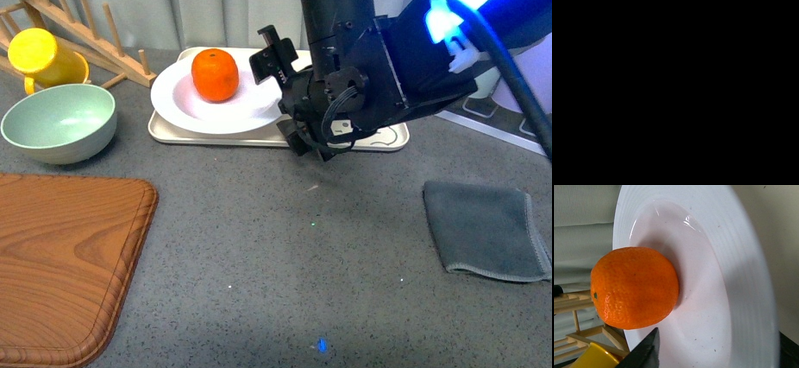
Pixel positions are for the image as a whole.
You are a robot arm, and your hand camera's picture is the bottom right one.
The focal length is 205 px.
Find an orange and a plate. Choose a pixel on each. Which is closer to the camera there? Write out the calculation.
Orange: at (634, 287), depth ≈ 14.5 cm
Plate: at (734, 264), depth ≈ 9.3 cm
Comparison: 9.3 < 14.5
Closer: plate
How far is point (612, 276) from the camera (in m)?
0.144
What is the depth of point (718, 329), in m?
0.142
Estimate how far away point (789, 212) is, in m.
0.083
